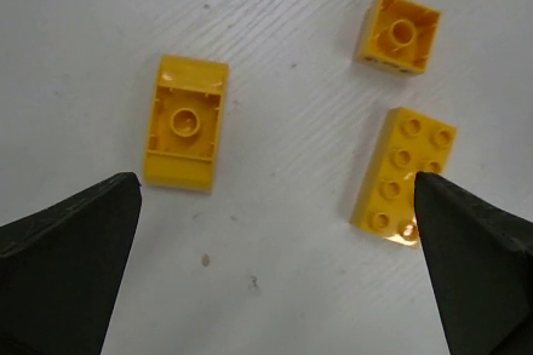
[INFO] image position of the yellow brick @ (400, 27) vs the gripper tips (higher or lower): higher
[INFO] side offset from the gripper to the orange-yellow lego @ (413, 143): 6.6 cm right
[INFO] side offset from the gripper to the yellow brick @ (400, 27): 6.0 cm right
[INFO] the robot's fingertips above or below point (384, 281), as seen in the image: above
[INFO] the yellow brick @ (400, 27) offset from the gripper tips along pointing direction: 10.5 cm
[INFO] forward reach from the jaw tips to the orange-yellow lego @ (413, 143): 6.0 cm
